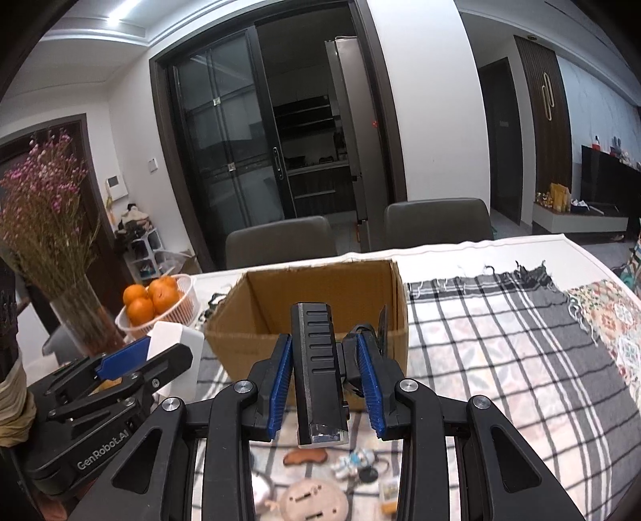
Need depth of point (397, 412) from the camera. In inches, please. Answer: 2.7 in
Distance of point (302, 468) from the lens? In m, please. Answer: 0.235 m
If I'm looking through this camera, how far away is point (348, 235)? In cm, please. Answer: 279.0 cm
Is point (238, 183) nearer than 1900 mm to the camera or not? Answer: yes
